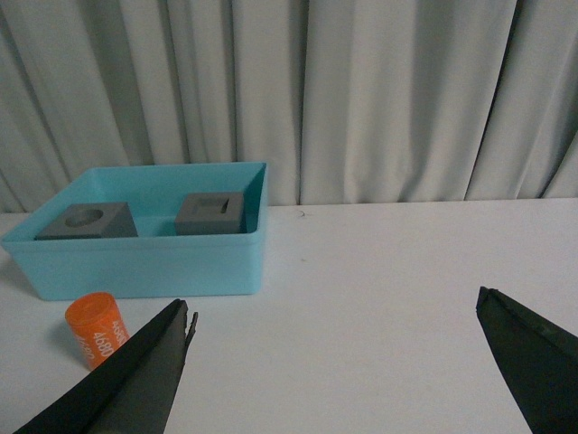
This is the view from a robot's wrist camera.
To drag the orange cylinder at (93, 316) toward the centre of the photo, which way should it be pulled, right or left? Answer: Right.
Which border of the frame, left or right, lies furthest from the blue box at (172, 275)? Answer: Right.
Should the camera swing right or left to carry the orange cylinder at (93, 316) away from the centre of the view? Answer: Right.
